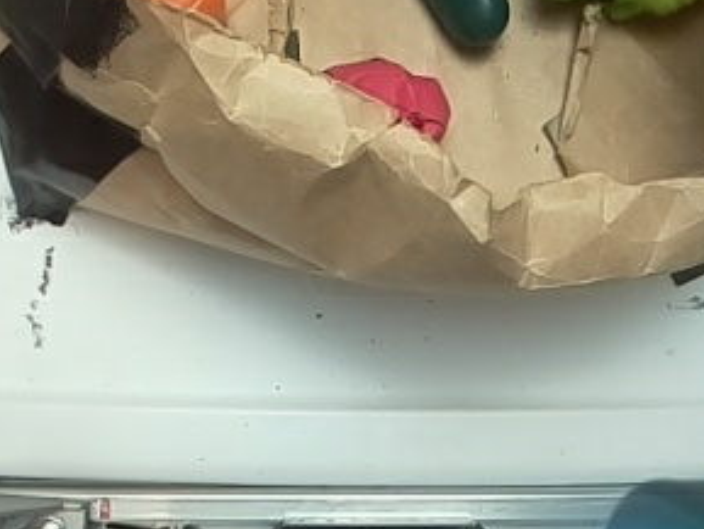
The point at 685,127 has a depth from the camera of two hundred ninety-two millimetres.
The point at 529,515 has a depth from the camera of two hundred eighty-five millimetres.
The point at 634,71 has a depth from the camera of two hundred ninety-six millimetres.
